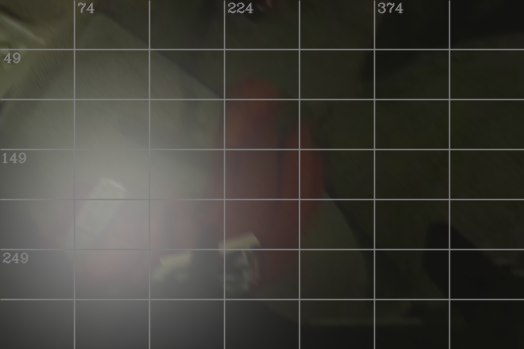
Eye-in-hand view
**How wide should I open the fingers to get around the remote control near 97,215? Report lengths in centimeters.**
5

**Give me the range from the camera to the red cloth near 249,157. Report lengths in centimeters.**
73

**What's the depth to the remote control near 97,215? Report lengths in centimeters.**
62

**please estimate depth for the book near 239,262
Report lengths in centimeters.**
68

